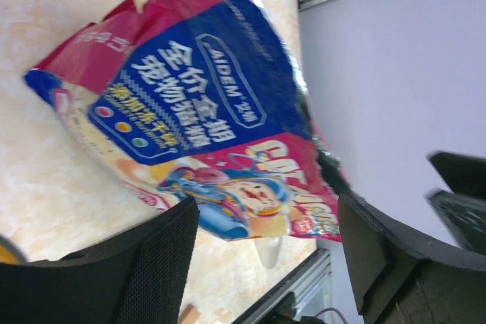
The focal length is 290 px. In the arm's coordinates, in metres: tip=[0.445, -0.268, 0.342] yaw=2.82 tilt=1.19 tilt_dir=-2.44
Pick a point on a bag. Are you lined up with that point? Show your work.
Bag: at (210, 109)
Going straight down, the gripper lands at: (58, 184)
Offset right in the image ≈ 0.029 m
Offset up in the image ≈ 0.062 m
Image right, in the arm's axes = (cos(yaw), sin(yaw)) = (cos(2.82), sin(2.82)) = (-0.949, 0.316)
Image up, in the arm's axes = (-sin(yaw), cos(yaw)) = (-0.316, -0.949)
Move = offset right × image right + offset up × image up = 0.029 × (-0.949, 0.316) + 0.062 × (-0.316, -0.949) = (-0.047, -0.050) m
Goal = tip + move = (0.445, -0.268) + (-0.047, -0.050) = (0.398, -0.318) m
Distance to move = √((-0.047)² + (-0.050)²) = 0.069 m
Lined up (within 0.02 m)? 0.069 ≥ 0.02, so no
